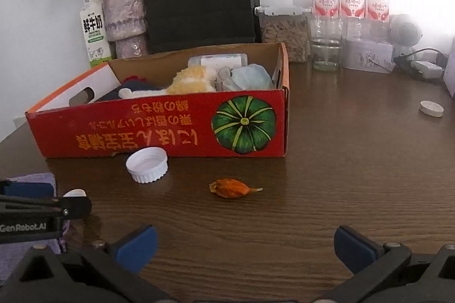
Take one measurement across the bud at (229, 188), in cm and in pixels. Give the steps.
Real size ≈ 4.3 cm
Edge pixels: (209, 188), (261, 188)
Size in pixels = 261 - 209 = 52 px
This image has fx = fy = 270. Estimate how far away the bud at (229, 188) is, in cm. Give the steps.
Distance = focal length * real size / size in pixels = 270 * 4.3 / 52 = 22.3 cm
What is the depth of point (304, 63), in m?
0.550
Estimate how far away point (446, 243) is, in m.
0.161
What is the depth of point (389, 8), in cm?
51.3
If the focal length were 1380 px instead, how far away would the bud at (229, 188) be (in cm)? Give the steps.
Distance = focal length * real size / size in pixels = 1380 * 4.3 / 52 = 114.1 cm
